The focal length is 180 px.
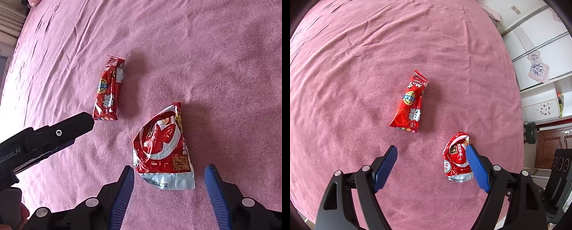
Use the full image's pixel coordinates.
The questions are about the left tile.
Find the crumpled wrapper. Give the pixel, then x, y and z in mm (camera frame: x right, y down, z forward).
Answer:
[164, 149], at (24, 35, 174)

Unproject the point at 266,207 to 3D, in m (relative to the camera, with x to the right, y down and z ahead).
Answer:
(0.123, 0.093, 0.126)

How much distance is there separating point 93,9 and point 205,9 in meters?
0.320

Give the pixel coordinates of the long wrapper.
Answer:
(109, 89)

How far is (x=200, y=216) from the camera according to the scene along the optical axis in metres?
0.166

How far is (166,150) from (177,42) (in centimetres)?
14.8

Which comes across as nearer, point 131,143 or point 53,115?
point 131,143

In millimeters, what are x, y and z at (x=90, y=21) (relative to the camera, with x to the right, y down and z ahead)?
(-135, -233, 389)

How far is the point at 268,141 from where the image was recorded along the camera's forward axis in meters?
0.139

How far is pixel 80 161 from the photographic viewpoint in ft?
1.002

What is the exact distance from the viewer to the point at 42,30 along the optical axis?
69.1 centimetres

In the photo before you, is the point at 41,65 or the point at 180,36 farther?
the point at 41,65

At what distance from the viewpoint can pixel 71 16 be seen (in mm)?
482

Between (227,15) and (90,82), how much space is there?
0.857ft

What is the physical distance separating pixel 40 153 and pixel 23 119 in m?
0.619

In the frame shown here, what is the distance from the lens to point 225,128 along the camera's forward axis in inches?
6.63

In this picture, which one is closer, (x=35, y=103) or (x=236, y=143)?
(x=236, y=143)

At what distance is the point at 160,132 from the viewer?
0.185 meters

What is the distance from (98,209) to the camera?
76 mm
